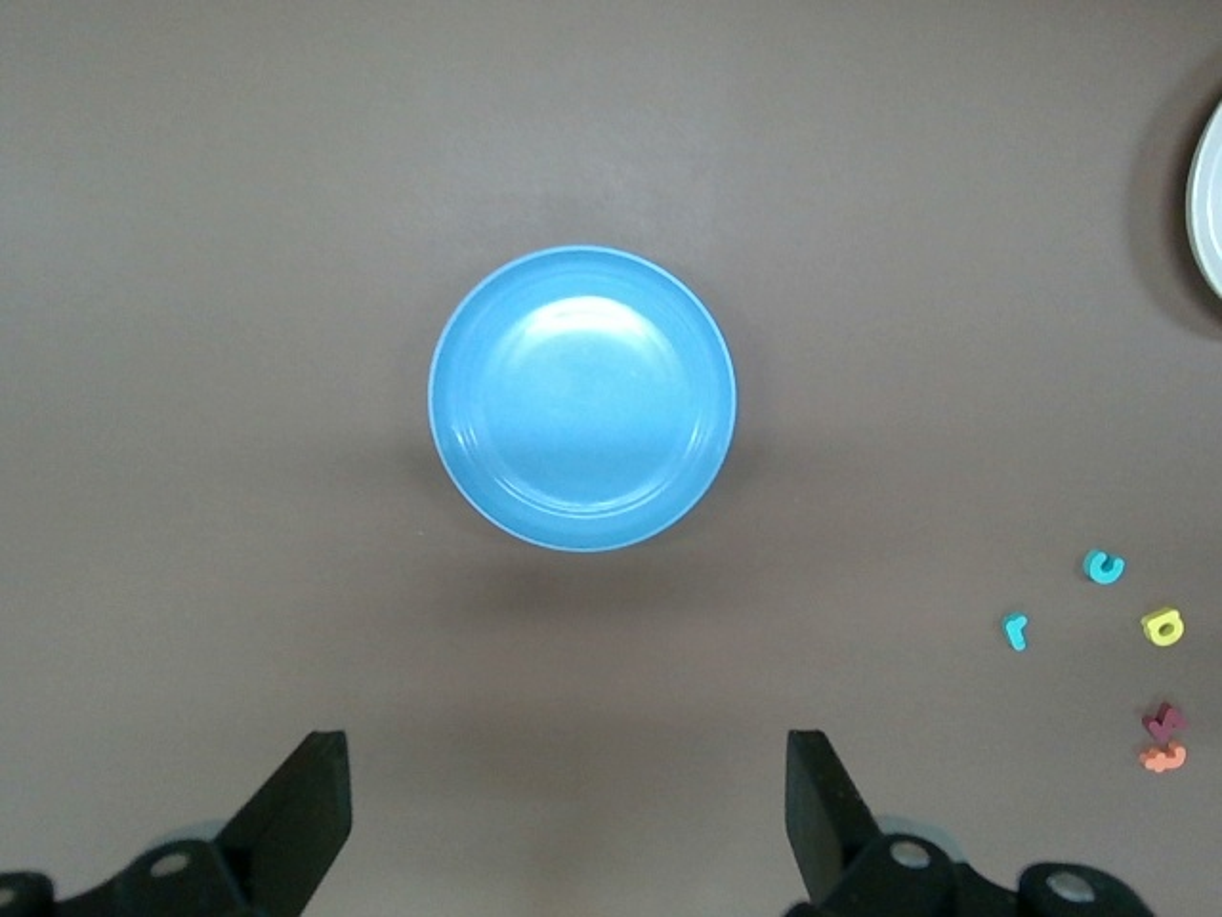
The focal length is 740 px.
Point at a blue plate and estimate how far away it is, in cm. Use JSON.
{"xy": [583, 377], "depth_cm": 49.1}
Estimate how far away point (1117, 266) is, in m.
0.487
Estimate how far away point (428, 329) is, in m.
0.486
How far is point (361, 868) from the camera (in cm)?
56.9
